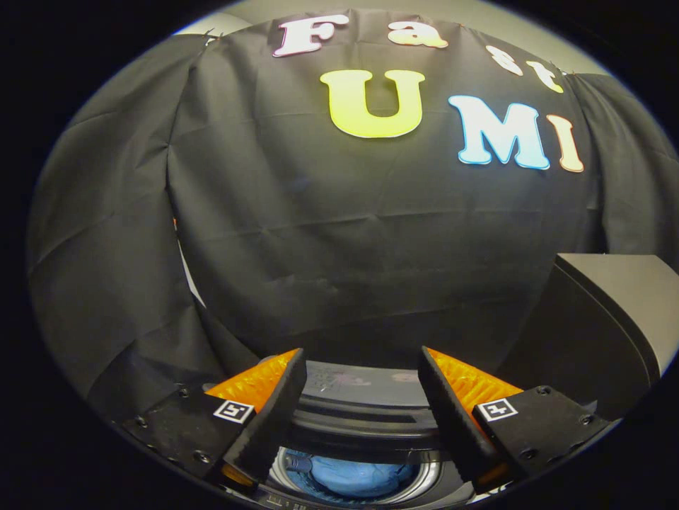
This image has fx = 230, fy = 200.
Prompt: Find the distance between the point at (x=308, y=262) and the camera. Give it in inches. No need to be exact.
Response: Around 28 inches.

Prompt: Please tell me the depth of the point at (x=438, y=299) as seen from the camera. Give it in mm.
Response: Maybe 736 millimeters.

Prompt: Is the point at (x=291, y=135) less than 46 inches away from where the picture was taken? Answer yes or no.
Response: yes

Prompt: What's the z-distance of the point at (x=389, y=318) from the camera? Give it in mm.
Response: The point at (x=389, y=318) sits about 763 millimeters away.

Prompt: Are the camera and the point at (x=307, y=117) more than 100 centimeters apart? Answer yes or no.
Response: no

